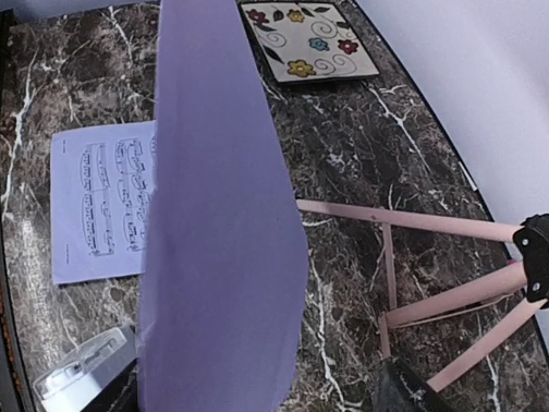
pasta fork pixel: can't see any pasta fork
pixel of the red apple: can't see any red apple
